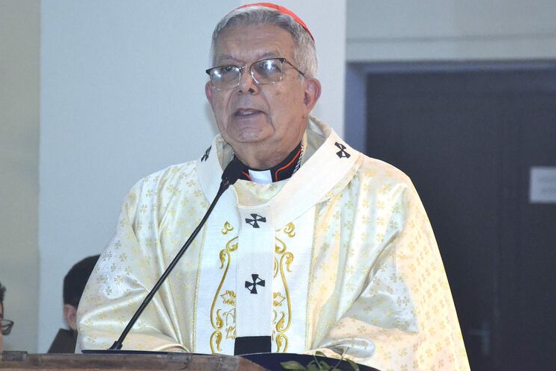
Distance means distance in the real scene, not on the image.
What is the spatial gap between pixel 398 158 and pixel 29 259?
4780 millimetres

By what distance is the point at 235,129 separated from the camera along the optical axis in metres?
6.56

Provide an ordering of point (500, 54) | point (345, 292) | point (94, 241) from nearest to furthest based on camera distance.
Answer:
point (345, 292)
point (94, 241)
point (500, 54)

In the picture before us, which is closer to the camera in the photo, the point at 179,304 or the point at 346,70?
the point at 179,304

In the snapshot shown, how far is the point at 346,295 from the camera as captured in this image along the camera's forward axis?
20.9ft

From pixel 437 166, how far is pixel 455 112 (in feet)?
1.36

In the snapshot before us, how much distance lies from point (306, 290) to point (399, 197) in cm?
45

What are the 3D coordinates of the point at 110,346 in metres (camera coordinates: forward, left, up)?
(6.25, 0.52, -0.50)

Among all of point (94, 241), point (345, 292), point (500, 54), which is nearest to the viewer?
point (345, 292)

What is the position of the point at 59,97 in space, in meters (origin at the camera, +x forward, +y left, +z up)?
(9.87, 1.07, 0.43)

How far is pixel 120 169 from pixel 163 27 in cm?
72

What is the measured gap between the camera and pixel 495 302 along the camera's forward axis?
1384 centimetres

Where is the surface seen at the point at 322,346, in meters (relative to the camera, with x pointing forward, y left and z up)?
(5.81, -0.13, -0.46)

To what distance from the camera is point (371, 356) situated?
561 cm

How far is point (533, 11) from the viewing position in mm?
13276

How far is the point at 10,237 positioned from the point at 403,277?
419cm

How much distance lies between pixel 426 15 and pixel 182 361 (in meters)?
9.31

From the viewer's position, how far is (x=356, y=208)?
6.68 m

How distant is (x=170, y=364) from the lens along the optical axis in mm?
4425

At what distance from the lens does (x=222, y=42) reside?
6777mm

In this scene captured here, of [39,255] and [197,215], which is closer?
[197,215]

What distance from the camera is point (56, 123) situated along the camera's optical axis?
9.87 metres
